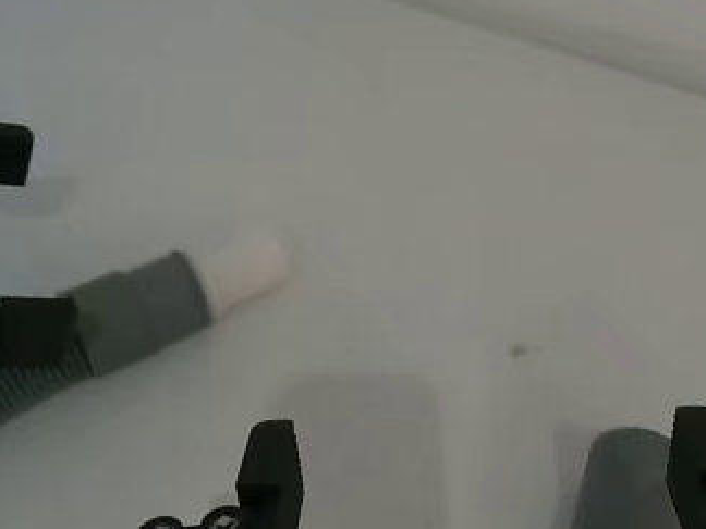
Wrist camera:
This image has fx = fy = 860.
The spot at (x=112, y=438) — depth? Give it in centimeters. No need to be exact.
It's about 24 centimeters away.
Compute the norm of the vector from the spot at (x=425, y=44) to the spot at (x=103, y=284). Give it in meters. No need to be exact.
My estimate is 0.17 meters.
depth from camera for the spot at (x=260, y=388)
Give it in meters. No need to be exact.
It's 0.24 meters away.
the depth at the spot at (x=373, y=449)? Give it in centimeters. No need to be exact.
It's about 23 centimeters away.
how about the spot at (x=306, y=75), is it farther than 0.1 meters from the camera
Yes.
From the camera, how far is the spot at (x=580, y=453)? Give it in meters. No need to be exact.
0.23 meters from the camera.
